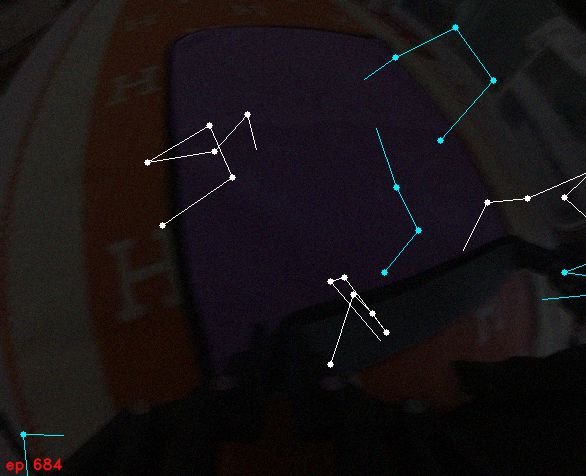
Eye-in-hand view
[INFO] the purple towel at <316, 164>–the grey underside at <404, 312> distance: 0.108 meters
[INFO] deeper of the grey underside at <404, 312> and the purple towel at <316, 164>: the purple towel
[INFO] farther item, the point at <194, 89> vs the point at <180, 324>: the point at <194, 89>
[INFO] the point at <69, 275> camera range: 0.114 meters
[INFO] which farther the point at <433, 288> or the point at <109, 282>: the point at <433, 288>
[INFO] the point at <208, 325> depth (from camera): 0.123 meters
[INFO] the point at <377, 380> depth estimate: 0.136 meters
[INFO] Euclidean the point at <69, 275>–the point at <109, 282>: 0.029 meters
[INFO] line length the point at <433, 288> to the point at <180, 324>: 0.147 meters
